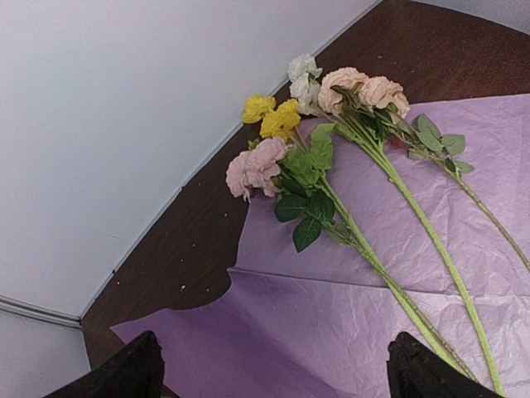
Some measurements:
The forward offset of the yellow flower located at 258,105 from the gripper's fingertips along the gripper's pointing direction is 44cm.
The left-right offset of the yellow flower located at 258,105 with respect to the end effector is 3cm left.
